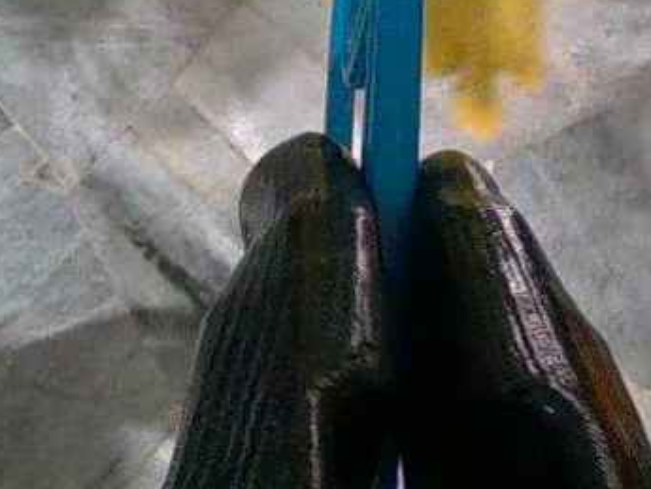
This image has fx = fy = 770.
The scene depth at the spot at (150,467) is 71 centimeters.
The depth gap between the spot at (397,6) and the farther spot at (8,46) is 74 centimeters.
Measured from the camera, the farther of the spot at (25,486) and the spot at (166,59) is the spot at (166,59).
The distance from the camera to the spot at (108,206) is 78 centimeters.
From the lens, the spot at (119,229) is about 77 centimeters away.
